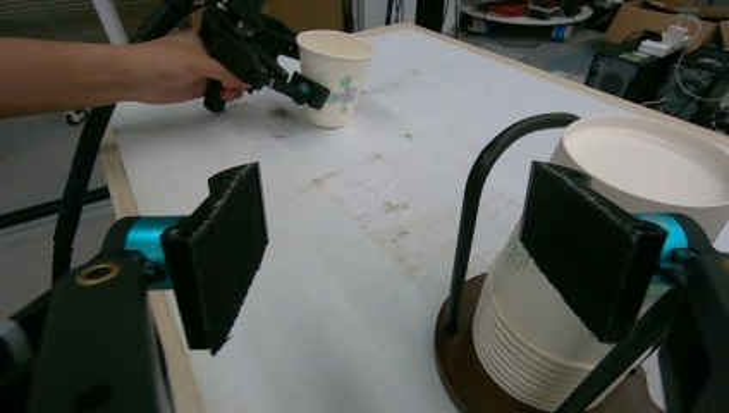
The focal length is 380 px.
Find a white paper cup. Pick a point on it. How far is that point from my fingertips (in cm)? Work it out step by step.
Where the fingertips would meet: pixel (393, 228), depth ≈ 11.2 cm
White paper cup: pixel (327, 69), depth ≈ 36.3 cm
Forward = object depth - fingertip depth = 36.3 - 11.2 = 25.1 cm
Right of the fingertips ≈ -4.4 cm
Down from the fingertips ≈ -13.9 cm
Distance = sqrt(forward^2 + right^2 + down^2) = sqrt(25.1^2 + (-4.4)^2 + (-13.9)^2) = 29.0 cm
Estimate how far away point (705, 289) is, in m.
0.062
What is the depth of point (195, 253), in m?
0.069
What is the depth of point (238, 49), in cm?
34.0
